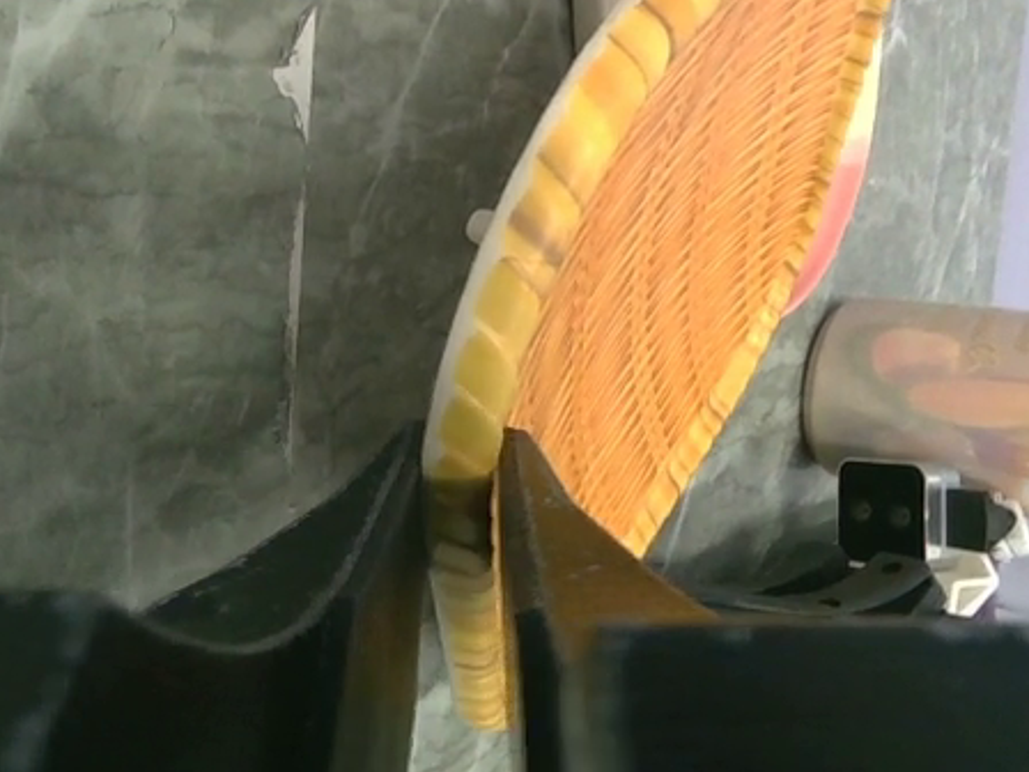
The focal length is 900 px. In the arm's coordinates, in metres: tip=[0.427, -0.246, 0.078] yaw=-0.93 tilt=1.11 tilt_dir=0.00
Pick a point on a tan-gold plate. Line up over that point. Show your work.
Tan-gold plate: pixel (651, 230)
Spot straight below the gripper: (251, 404)
Offset right in the image ≈ 0.077 m
Offset up in the image ≈ 0.038 m
Image right, in the arm's axes = (cos(yaw), sin(yaw)) = (cos(-0.93), sin(-0.93)) = (0.598, -0.802)
Image up, in the arm's axes = (-sin(yaw), cos(yaw)) = (0.802, 0.598)
Move = offset right · image right + offset up · image up = 0.077 · (0.598, -0.802) + 0.038 · (0.802, 0.598) = (0.077, -0.039) m
Goal = tip + move = (0.427, -0.246) + (0.077, -0.039) = (0.504, -0.285) m
Length of the move = √(0.077² + (-0.039)²) = 0.086 m
Lined up to begin with (within 0.02 m)? 0.086 ≥ 0.02, so no
